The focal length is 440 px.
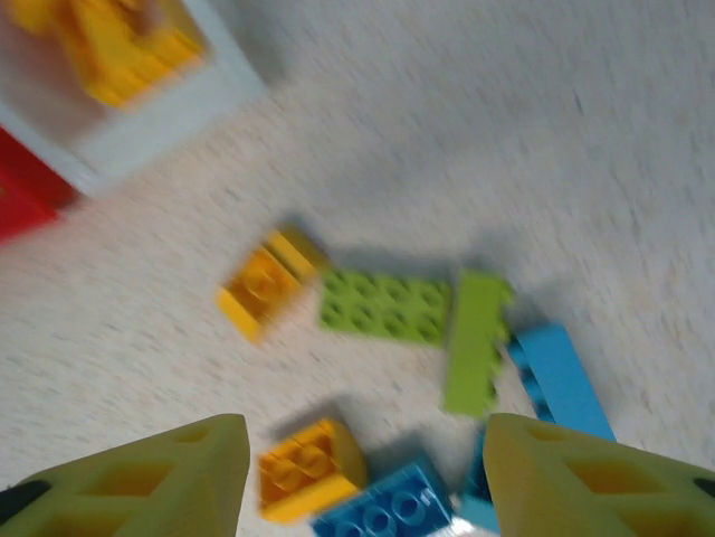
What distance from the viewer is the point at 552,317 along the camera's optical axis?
8.39 inches

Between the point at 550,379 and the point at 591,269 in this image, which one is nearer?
the point at 550,379

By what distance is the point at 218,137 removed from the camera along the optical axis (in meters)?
0.261

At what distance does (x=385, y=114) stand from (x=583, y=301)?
14.0cm

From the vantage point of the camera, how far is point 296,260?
224mm

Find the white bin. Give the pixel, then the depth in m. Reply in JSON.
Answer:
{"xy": [168, 106], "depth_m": 0.223}

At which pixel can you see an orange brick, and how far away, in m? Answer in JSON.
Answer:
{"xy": [302, 468], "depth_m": 0.212}

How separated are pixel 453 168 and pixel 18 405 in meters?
0.314

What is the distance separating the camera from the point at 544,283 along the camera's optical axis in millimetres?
215

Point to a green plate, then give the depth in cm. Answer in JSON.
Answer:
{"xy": [385, 304], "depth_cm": 21.3}

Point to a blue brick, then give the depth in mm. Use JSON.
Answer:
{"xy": [385, 509], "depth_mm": 206}

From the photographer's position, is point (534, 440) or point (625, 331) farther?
point (625, 331)

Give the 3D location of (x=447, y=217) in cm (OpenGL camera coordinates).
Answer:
(4.6, 2.9, -22.7)

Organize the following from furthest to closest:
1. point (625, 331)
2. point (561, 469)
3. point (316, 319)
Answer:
point (316, 319)
point (625, 331)
point (561, 469)

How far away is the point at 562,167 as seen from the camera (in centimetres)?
21.5

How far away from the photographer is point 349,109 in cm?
24.3

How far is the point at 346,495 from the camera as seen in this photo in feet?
0.672

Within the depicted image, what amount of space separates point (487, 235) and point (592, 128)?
2.85 inches

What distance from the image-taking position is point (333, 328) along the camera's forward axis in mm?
220

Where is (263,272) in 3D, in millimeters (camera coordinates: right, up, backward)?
(-50, 0, -227)

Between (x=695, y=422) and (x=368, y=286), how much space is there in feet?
0.529
